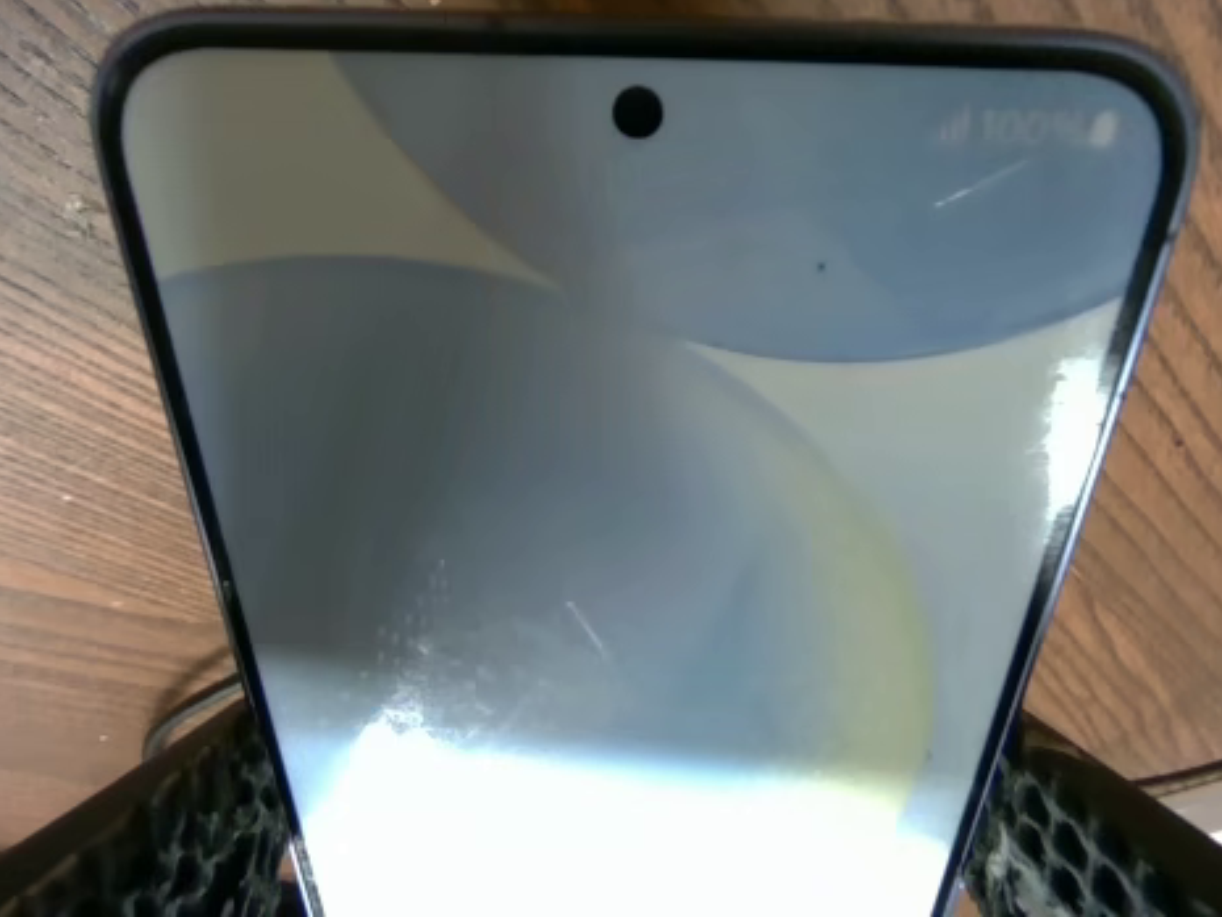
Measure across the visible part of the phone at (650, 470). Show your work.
True size ≈ 7.2 cm
Edge pixels: (182, 460), (1088, 481)
Apparent size = √((1088 − 182)² + (481 − 460)²) = 906 px
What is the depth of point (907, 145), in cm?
5.6
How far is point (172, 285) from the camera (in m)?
0.062
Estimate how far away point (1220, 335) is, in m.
0.165
